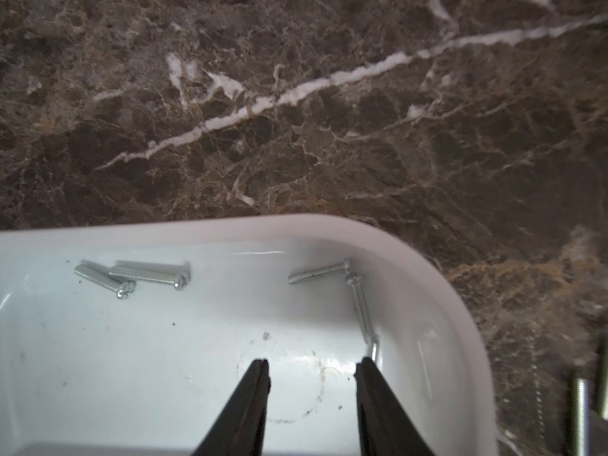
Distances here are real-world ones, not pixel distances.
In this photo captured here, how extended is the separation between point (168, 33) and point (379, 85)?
113mm

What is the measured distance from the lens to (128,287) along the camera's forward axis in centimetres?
14.2

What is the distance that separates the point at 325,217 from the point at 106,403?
0.162 m

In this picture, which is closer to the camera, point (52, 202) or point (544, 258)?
point (544, 258)

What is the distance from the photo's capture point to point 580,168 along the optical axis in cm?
11.8

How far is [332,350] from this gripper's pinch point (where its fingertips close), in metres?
0.041

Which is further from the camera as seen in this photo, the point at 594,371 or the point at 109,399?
the point at 109,399

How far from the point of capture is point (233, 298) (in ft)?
0.449

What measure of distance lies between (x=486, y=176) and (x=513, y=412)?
112mm

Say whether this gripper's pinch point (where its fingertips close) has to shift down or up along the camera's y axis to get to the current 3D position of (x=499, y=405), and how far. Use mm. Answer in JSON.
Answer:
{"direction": "down", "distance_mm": 33}

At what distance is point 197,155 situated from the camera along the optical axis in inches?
5.44

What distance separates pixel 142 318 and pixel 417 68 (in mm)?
188

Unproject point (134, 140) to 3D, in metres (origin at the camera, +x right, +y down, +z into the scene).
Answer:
(-0.092, -0.045, 0.141)

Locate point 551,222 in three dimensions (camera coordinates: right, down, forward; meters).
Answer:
(0.119, -0.003, 0.121)

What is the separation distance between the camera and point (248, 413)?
0.069 metres

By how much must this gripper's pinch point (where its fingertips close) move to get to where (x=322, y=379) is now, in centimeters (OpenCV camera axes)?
(0.8, 2.3, 3.9)

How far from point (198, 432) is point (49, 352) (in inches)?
3.88

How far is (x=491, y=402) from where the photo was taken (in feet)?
0.420

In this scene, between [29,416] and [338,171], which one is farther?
[29,416]

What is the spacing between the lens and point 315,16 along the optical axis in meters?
0.127

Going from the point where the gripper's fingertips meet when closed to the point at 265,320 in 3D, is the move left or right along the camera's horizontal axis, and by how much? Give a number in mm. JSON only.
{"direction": "left", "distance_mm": 22}

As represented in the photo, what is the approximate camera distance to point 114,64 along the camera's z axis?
0.460 feet

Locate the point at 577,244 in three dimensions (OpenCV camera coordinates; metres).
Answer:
(0.131, 0.007, 0.120)

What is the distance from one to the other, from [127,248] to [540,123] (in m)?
0.219

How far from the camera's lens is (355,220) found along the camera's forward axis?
131mm
